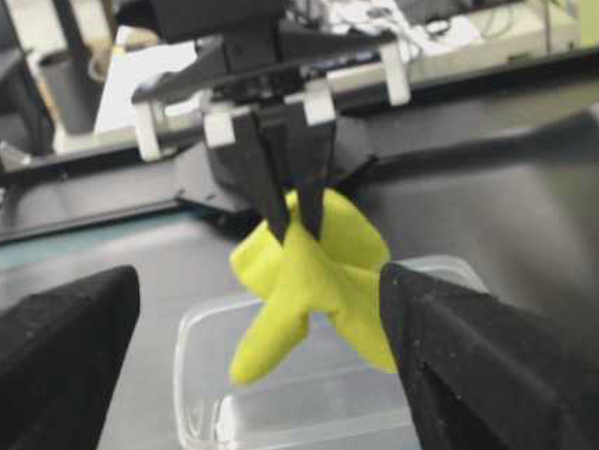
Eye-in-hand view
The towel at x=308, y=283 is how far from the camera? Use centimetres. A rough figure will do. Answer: 45 cm.
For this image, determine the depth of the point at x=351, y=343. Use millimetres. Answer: 458 mm.
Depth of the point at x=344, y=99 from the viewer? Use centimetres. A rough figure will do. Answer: 97 cm.
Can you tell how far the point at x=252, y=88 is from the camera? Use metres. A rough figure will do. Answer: 0.49 m.
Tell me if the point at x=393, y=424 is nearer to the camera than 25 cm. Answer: No.
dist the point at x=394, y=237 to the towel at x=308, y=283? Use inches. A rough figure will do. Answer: 11 in.
